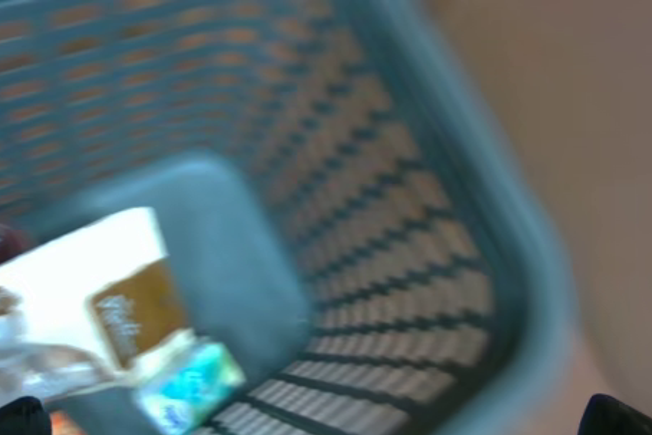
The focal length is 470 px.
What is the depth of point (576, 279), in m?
0.63
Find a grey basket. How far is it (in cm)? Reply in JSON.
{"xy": [270, 117], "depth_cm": 38.0}
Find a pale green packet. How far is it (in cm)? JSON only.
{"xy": [177, 399], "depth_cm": 37.1}
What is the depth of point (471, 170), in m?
0.26
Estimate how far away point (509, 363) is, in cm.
23.9
